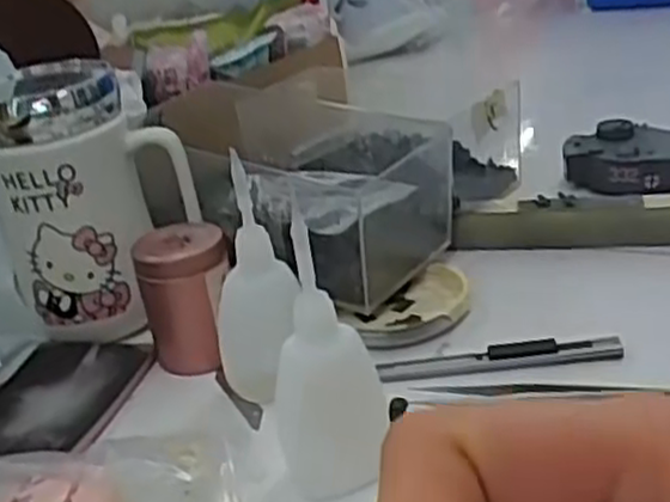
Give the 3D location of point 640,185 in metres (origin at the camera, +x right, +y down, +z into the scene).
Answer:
(0.190, -0.041, 0.565)

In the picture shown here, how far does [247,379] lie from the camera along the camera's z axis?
42.7 cm

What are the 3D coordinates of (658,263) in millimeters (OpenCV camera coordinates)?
(178, 7, 498)

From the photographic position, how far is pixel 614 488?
0.445ft

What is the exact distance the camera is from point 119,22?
25.35 inches

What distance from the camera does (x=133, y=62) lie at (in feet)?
2.031

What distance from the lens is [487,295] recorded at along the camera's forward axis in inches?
18.76

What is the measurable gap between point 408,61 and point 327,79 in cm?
35.9

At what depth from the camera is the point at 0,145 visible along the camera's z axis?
45.5 cm

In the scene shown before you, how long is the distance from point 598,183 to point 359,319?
19.9 centimetres

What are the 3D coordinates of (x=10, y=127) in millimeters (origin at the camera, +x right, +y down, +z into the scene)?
(-158, -60, 452)

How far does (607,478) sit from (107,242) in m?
0.377

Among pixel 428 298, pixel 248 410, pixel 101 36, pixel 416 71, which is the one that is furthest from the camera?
pixel 416 71

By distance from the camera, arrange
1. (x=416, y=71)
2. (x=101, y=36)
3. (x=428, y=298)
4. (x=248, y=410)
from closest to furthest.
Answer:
(x=248, y=410)
(x=428, y=298)
(x=101, y=36)
(x=416, y=71)

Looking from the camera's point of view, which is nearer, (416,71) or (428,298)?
(428,298)

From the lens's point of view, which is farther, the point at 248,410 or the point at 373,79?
the point at 373,79

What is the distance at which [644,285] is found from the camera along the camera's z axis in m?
0.490

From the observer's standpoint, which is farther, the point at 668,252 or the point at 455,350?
the point at 668,252

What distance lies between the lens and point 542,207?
1.700 feet

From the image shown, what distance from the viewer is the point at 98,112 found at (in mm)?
471

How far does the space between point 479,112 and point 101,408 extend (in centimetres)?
28.7

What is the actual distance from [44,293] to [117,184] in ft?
0.223

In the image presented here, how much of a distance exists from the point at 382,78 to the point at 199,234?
0.636 metres
